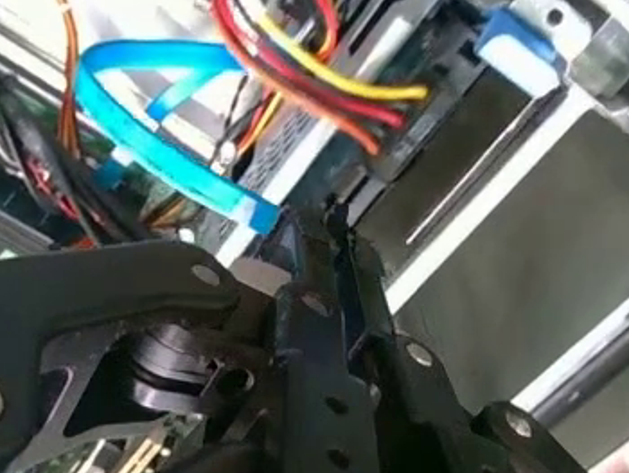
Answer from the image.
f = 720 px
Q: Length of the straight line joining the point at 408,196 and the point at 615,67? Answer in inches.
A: approx. 2.0 inches
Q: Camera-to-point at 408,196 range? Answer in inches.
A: approx. 6.6 inches
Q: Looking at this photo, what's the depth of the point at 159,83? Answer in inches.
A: approx. 11.9 inches
